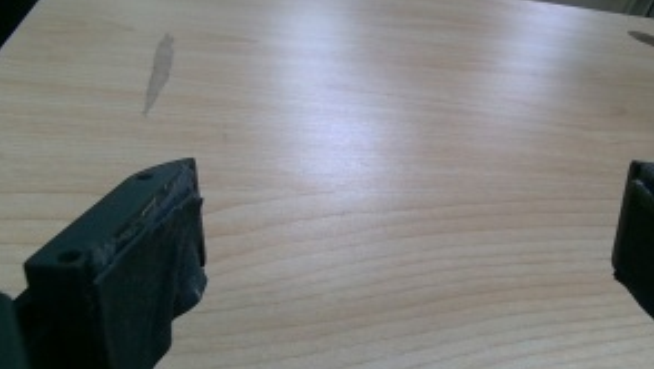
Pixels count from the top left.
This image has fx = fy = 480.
By my estimate, point (443, 310) is 15.9 cm from the camera.
The distance between the lens and point (632, 358) is 15.5 cm.
Seen from the camera, of point (185, 67) and point (632, 130) the further one is point (632, 130).
Point (512, 78) is at a depth of 33.1 cm.
